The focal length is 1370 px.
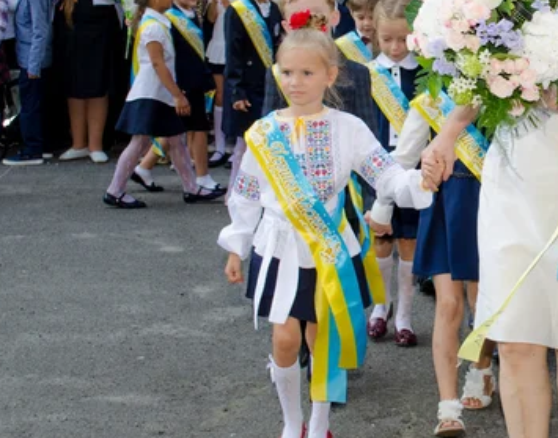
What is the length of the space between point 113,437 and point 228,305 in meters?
2.02

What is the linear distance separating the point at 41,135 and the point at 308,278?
23.9 feet

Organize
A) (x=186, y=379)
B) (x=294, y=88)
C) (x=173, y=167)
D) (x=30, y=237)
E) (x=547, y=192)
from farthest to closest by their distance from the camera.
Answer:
1. (x=173, y=167)
2. (x=30, y=237)
3. (x=186, y=379)
4. (x=294, y=88)
5. (x=547, y=192)

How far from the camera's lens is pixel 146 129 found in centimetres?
977

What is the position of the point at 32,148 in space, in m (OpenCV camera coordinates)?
(-2.14, -0.61, 11.85)

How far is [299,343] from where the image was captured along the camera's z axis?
17.0 feet

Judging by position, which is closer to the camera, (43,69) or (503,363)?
(503,363)

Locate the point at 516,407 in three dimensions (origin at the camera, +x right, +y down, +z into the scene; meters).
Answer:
(0.74, 0.59, 4.31)

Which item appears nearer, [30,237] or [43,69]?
[30,237]

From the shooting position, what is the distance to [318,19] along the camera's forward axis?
20.8ft

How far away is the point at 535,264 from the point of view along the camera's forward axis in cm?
425

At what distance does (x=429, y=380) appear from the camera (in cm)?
615

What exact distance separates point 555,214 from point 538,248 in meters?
0.12

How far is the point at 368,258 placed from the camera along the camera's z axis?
566cm

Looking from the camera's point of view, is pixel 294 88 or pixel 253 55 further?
pixel 253 55

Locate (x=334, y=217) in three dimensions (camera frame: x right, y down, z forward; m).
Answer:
(0.21, -0.01, 5.19)

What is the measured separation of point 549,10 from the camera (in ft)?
13.5

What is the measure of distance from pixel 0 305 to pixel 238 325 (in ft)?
4.47

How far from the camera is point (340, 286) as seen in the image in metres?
5.14

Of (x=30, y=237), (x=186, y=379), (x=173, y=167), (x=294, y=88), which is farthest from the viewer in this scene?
(x=173, y=167)

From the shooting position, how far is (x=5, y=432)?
5.53m

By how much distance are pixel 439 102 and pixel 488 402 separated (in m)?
1.35

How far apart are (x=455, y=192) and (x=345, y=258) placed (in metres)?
0.58
